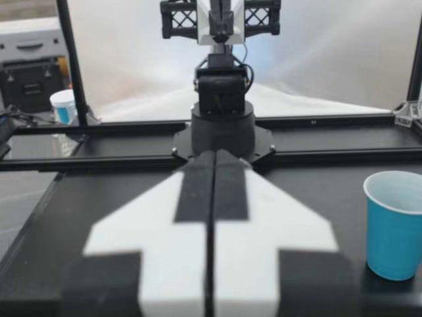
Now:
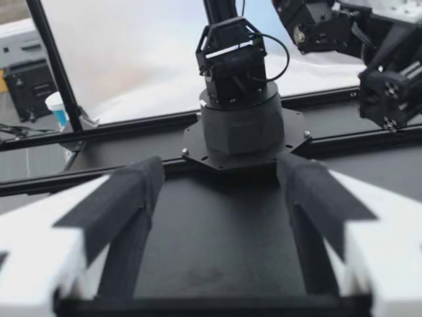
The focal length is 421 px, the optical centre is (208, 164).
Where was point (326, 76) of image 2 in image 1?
[295, 105]
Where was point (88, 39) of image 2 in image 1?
[102, 50]
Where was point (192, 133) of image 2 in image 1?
[181, 136]
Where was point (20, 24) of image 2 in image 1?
[17, 23]
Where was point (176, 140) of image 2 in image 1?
[166, 142]
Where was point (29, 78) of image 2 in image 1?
[20, 76]
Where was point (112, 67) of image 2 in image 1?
[118, 76]
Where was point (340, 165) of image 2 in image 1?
[295, 173]
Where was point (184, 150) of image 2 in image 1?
[174, 149]
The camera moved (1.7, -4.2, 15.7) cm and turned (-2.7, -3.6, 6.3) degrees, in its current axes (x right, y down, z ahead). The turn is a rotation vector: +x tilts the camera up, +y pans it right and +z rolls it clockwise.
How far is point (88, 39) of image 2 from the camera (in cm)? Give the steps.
In image 1: (102, 50)
Lens distortion: small
With the camera's turn undone = (102, 50) rotated by (2.7, 3.6, -6.3) degrees = (116, 41)
Parallax in x = 116 − 88 = 28 px
Pixels from centre = 116 − 208 = -92 px
Depth = (focal length × move right − pixels from centre × move ahead) / parallax = (421 × 1.7 − (-92) × 15.7) / 28 = (715.7 − (-1444.4)) / 28 = 2160.1 / 28 = 77.1 cm
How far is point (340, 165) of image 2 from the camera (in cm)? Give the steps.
In image 1: (295, 173)
Lens distortion: small
With the camera's turn undone = (295, 173) rotated by (2.7, 3.6, -6.3) degrees = (322, 142)
Parallax in y = 142 − 165 = -23 px
Pixels from centre = 142 − 164 = -22 px
Depth = (focal length × move down − pixels from centre × move ahead) / parallax = (421 × (-4.2) − (-22) × 15.7) / (-23) = (-1768.2 − (-345.4)) / (-23) = -1422.8 / (-23) = 61.9 cm
